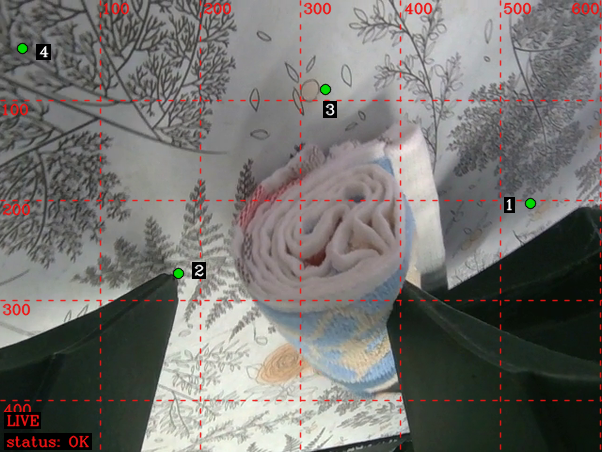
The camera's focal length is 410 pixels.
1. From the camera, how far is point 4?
8.9 centimeters, roughly.
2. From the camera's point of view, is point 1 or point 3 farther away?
point 1
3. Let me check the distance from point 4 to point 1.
That's roughly 26.8 centimeters.
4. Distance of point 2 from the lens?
It's roughly 15.3 centimeters from the lens.
